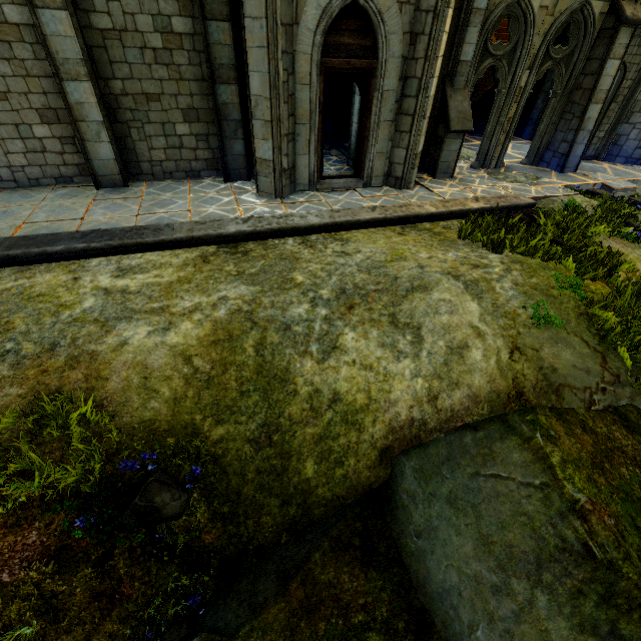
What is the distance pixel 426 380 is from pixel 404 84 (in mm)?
7424

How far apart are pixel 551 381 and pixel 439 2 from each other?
7.89m

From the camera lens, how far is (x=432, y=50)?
286 inches

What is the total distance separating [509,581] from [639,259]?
802cm

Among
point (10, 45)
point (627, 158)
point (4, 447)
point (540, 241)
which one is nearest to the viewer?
point (4, 447)

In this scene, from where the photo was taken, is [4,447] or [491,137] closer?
[4,447]

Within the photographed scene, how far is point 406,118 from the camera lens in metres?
8.18

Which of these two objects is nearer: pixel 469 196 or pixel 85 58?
pixel 85 58

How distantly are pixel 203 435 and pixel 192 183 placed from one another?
7.38m

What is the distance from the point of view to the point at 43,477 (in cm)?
330

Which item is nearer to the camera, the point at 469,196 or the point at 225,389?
the point at 225,389

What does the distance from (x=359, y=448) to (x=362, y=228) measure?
494cm

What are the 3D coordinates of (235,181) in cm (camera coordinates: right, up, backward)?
(-241, 395, -912)

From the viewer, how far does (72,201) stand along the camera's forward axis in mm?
7520

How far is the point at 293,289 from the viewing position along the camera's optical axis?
5430mm

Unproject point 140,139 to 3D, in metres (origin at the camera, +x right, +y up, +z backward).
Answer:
(-4.73, 4.75, -8.43)

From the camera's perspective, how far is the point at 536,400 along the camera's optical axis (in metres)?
4.13

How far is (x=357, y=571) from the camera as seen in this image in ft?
11.7

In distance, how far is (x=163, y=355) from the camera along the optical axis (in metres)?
4.48

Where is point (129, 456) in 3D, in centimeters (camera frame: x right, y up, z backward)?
(-223, -159, -375)

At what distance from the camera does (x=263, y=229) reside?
21.8 feet

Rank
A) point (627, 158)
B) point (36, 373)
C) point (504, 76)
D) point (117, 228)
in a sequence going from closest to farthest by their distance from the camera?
1. point (36, 373)
2. point (117, 228)
3. point (504, 76)
4. point (627, 158)

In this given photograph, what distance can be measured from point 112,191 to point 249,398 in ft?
23.3
